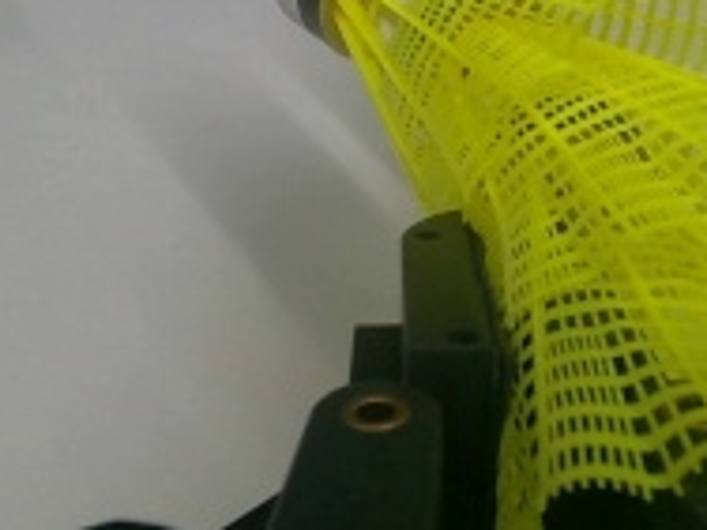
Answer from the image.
<question>Tell me the distance between the camera and the point at column 24, row 107.</question>
<answer>about 18.5cm</answer>
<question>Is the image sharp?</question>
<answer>No, the photo looks soft and slightly blurry.</answer>
<question>Who's farther from the camera here, the white-tipped shuttlecock at pixel column 603, row 212 or the point at column 167, row 77?</question>
<answer>the point at column 167, row 77</answer>
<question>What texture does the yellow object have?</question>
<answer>It has an open, net-like grid of small holes with long ribs running through it.</answer>
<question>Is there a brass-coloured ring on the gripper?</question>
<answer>Yes, a brass-coloured ring surrounds a hole in the black gripper part.</answer>
<question>Give me the range from the camera to the point at column 502, row 513.</question>
<answer>about 7.8cm</answer>
